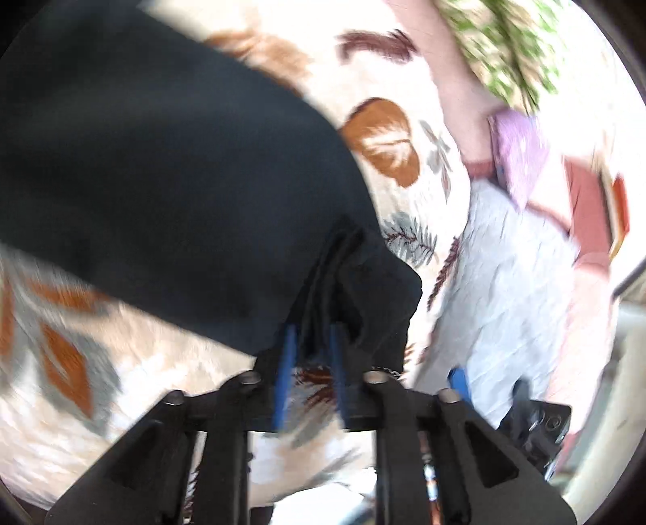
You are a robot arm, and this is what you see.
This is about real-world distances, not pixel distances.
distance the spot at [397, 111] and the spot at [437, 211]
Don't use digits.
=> Eighteen centimetres
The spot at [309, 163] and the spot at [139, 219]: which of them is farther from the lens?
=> The spot at [309, 163]
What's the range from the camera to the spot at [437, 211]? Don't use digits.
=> Thirty-five centimetres
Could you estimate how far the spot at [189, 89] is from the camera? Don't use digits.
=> Nine centimetres
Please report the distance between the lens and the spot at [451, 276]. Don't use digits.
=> Forty-six centimetres
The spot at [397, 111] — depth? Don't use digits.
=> Twenty-four centimetres
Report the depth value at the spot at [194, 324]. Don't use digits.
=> Twelve centimetres
